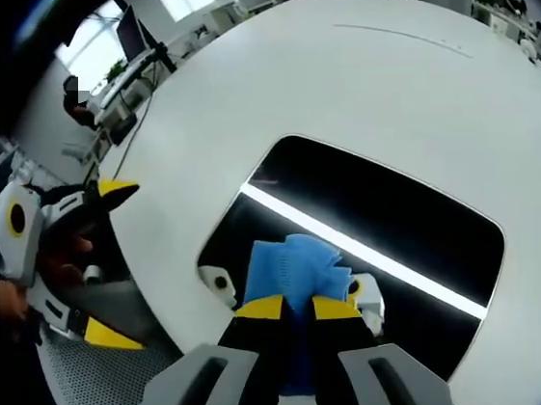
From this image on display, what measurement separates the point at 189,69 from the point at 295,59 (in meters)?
0.35

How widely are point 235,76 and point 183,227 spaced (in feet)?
0.89

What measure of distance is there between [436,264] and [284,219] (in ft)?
0.40

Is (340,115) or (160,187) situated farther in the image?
(160,187)

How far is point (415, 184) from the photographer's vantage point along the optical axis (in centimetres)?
12.8

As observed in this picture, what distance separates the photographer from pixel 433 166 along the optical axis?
0.437ft

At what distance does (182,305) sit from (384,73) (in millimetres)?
359

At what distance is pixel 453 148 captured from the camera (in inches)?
5.08

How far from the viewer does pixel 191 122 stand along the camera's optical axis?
0.29 m

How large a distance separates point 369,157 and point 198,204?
0.18 m

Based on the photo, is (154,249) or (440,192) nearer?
(440,192)

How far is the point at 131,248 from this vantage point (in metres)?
0.23

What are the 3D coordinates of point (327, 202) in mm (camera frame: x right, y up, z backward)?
(43, 0, -151)

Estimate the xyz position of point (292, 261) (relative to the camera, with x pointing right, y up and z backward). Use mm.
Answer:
(12, -34, -113)

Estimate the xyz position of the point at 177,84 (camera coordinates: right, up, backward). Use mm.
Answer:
(-248, 305, -426)

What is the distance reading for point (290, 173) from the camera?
0.571 ft

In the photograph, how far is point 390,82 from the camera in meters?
0.19

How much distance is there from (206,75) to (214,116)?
0.19 meters

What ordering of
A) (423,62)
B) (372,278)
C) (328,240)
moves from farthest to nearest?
(423,62)
(328,240)
(372,278)

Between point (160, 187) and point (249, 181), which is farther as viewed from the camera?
point (160, 187)

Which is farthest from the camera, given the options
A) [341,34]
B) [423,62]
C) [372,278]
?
[341,34]

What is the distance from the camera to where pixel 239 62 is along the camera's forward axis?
0.34m

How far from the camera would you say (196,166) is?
238 mm
